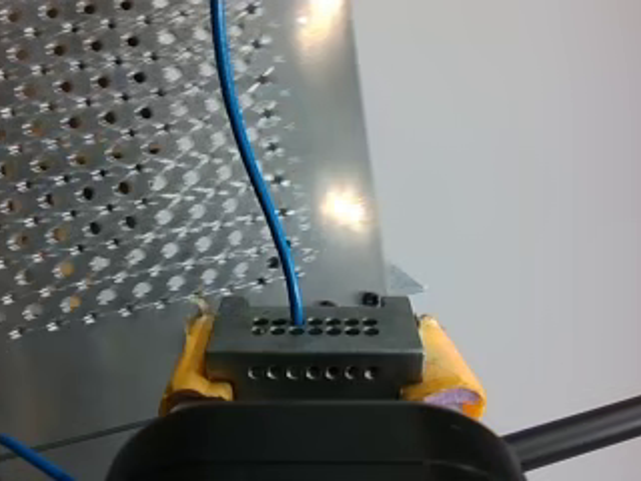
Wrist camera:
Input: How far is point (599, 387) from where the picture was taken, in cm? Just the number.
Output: 48.5
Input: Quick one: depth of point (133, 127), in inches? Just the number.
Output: 13.6
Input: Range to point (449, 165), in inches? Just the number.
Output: 16.3
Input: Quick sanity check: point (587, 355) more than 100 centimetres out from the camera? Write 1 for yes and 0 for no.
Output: 0
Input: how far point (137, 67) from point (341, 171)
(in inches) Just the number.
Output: 5.3
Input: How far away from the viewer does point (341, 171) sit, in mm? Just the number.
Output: 379
